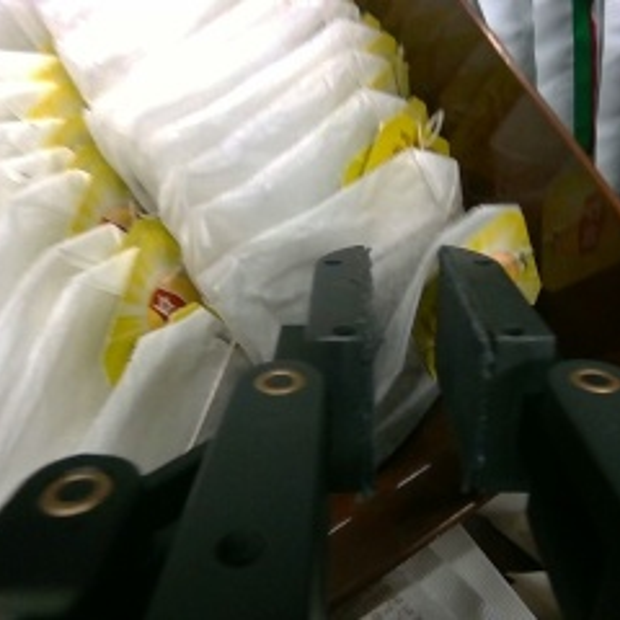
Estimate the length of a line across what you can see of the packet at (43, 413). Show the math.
Actual span ≈ 1.3 cm
Edge pixels: (9, 395), (85, 435)
Apparent span = √((85 - 9)² + (435 - 395)²) = 86 px
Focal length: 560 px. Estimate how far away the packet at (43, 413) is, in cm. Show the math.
Distance from the camera = focal length × actual span / apparent span = 560 × 1.3 / 86 = 8.5 cm
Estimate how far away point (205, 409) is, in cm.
10.4
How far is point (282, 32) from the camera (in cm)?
10.8
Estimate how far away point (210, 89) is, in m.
0.102
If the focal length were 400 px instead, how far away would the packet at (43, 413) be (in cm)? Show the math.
Distance from the camera = focal length × actual span / apparent span = 400 × 1.3 / 86 = 6.0 cm
